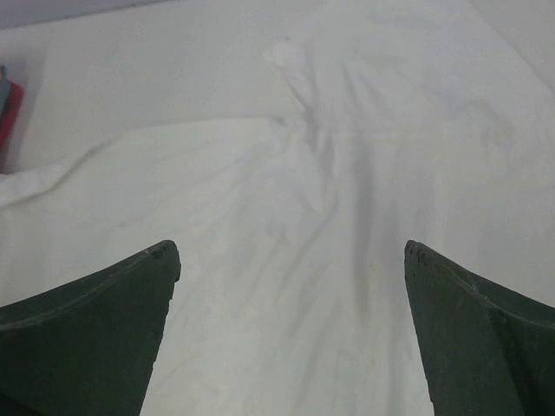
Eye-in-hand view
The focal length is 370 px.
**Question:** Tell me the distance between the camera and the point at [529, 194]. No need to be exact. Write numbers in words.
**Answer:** twenty-six centimetres

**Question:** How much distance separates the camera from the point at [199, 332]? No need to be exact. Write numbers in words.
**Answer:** thirty-two centimetres

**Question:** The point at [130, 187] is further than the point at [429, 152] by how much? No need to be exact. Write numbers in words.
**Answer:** nine centimetres

